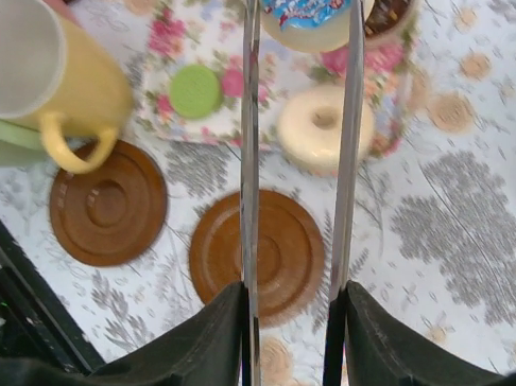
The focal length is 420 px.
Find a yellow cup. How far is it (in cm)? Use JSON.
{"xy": [33, 71], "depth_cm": 31.1}
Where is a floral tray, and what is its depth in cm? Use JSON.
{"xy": [198, 20], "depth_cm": 34.8}
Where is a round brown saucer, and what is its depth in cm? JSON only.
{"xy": [108, 211], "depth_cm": 35.4}
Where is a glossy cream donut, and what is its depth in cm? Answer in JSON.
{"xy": [311, 119], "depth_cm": 28.6}
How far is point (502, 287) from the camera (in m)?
0.30
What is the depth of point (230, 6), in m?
0.34
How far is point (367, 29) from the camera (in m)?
0.29
